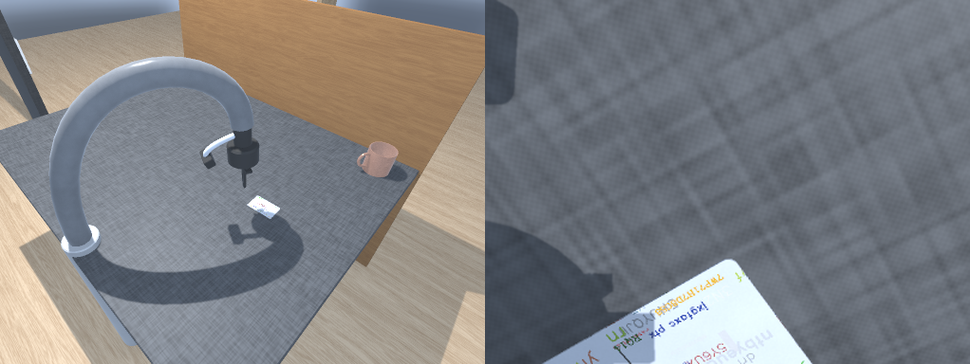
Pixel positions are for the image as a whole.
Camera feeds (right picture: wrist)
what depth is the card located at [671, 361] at around 231 millimetres
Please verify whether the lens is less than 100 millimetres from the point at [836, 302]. no
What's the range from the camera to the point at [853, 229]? around 212 millimetres
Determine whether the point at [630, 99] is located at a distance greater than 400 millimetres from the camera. no
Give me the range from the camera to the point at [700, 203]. around 209 millimetres
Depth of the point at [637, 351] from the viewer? around 229 millimetres
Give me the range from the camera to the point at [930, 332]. around 227 millimetres
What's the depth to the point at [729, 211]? around 210 millimetres
